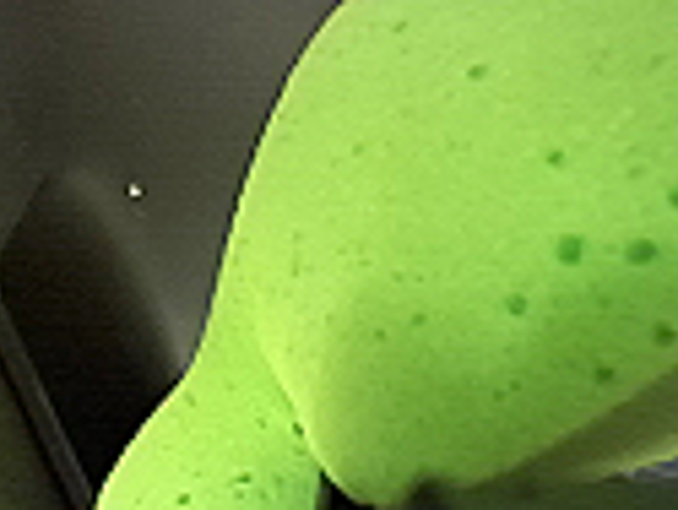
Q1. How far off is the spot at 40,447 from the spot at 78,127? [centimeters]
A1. roughly 13.1 cm

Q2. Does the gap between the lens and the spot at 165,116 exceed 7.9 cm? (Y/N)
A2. Y

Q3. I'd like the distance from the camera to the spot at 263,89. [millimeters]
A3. roughly 179 mm

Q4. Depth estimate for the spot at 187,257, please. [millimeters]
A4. roughly 189 mm

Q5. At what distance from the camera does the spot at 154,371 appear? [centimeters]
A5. roughly 17.8 cm

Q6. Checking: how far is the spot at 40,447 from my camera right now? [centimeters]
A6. roughly 15.4 cm

